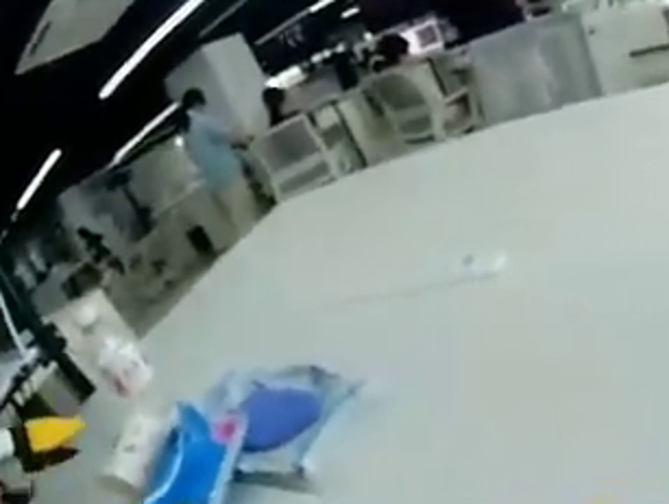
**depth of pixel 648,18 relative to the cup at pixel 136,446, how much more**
The gap is 3.01 m.

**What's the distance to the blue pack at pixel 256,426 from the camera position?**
The camera is 0.41 m from the blue pack at pixel 256,426.

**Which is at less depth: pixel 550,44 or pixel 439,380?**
Pixel 439,380 is in front.

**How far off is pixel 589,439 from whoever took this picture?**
Somewhere near 0.23 m.

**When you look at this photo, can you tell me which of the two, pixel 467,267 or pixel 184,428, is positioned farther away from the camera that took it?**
That's pixel 467,267.

